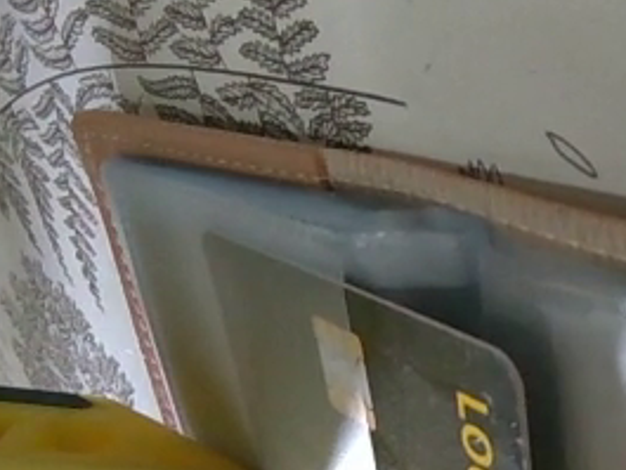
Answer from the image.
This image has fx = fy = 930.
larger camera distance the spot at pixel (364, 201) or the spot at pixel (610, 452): the spot at pixel (364, 201)
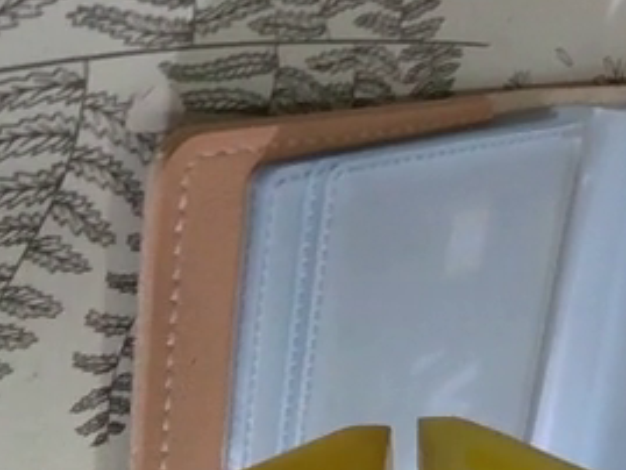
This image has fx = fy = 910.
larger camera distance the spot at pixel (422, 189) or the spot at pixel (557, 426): the spot at pixel (557, 426)
